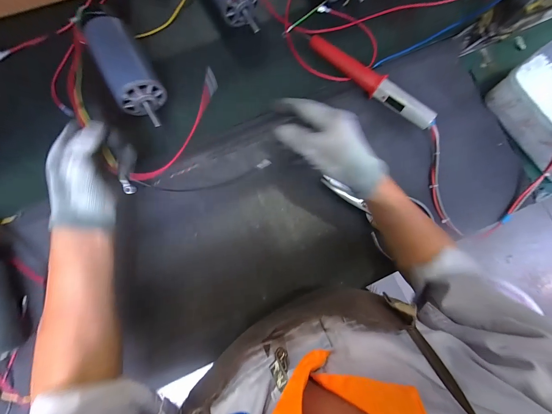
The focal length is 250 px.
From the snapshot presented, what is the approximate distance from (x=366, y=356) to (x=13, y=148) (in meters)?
0.664

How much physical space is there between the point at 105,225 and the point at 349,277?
0.355m

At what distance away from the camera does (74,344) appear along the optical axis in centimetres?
26.1

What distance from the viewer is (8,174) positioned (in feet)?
1.491

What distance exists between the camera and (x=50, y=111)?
1.602 ft

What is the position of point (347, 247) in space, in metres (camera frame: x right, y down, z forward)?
(0.119, 0.068, 0.415)

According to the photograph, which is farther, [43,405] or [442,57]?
[442,57]

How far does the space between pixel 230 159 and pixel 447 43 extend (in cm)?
48.6

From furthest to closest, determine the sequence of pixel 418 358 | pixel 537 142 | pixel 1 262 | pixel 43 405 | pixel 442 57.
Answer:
pixel 442 57 > pixel 537 142 > pixel 1 262 > pixel 43 405 > pixel 418 358

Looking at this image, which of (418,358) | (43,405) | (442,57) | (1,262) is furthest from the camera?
(442,57)

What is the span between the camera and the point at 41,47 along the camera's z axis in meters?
0.453

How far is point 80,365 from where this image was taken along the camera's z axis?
26.1 centimetres

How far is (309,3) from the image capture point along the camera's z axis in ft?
1.572

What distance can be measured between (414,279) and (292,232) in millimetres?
190

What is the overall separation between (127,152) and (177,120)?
0.456 ft

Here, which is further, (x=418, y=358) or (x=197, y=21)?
(x=197, y=21)

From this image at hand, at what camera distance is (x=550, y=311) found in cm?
138.5

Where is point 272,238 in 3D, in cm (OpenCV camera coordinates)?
(-0.6, 5.4, 42.1)

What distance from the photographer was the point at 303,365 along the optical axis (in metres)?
0.196

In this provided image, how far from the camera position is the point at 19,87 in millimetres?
452

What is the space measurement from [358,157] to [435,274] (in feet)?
0.557

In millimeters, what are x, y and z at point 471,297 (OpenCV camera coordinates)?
(184, 85, 233)

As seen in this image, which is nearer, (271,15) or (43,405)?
(43,405)
